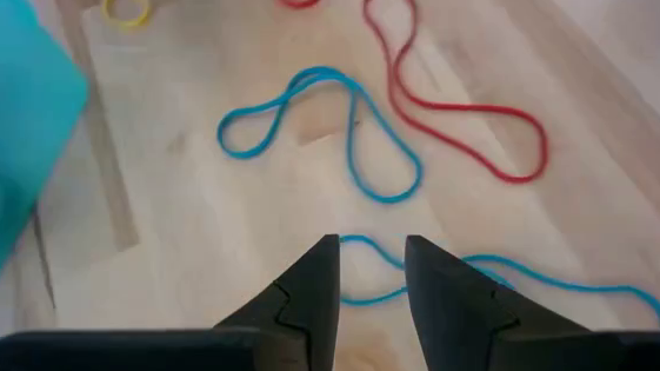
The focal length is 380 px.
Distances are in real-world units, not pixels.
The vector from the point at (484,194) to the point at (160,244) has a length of 15cm.
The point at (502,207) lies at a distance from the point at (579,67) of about 9cm.
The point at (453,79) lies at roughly 20cm from the camera.
